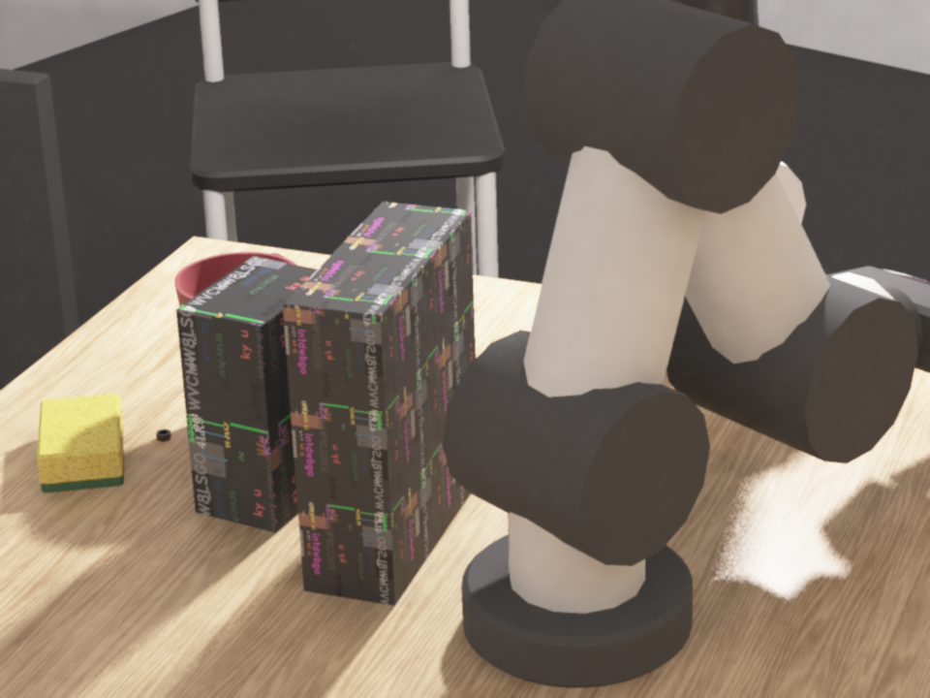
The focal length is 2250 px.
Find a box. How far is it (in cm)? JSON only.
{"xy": [379, 397], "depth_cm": 132.1}
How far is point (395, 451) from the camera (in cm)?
135.0
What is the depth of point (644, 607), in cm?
131.0
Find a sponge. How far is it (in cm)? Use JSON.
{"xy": [80, 443], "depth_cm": 152.6}
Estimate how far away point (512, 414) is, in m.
1.272
